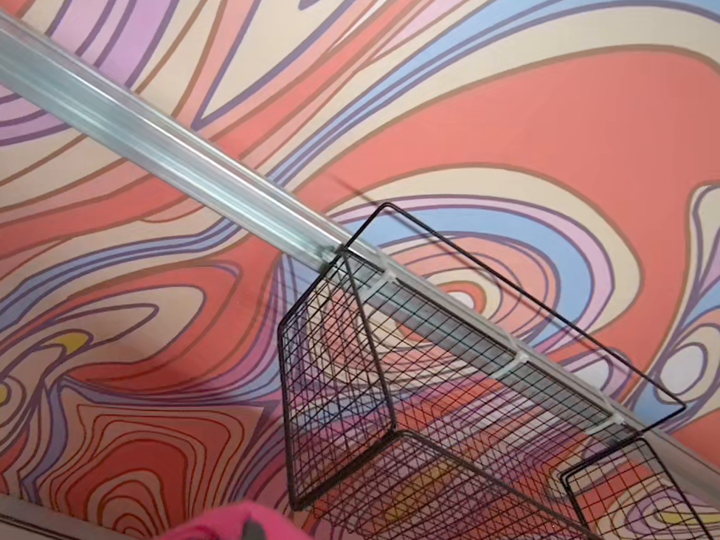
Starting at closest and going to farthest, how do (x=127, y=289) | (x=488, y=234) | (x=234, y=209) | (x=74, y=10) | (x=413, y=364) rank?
(x=74, y=10), (x=234, y=209), (x=127, y=289), (x=488, y=234), (x=413, y=364)

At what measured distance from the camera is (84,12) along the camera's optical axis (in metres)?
0.282

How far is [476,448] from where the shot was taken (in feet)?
2.011

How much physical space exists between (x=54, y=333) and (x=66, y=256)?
0.084 metres

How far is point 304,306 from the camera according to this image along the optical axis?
432 millimetres

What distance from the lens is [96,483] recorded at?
51.8 cm

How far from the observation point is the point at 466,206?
0.438m

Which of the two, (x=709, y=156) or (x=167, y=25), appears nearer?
(x=167, y=25)

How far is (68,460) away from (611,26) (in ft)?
1.978

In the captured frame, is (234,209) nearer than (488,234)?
Yes

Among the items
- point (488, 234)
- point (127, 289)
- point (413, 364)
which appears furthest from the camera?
point (413, 364)

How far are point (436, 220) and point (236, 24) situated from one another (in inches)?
8.50

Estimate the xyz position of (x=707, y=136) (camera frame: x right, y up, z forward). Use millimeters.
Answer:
(247, 93, 454)

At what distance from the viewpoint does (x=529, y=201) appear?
0.450 metres

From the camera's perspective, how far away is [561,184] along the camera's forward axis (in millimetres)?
447

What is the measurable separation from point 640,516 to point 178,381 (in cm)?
61.1

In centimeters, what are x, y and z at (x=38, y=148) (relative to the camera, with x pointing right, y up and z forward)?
(-23.3, 8.4, 31.7)

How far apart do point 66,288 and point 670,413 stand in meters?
0.631

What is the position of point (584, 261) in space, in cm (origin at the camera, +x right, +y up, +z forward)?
(18.3, 0.6, 49.6)

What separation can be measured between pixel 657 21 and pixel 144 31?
0.339m

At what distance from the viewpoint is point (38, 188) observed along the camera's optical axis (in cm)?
33.2

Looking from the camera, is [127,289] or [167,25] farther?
[127,289]

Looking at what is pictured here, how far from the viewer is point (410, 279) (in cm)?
41.2
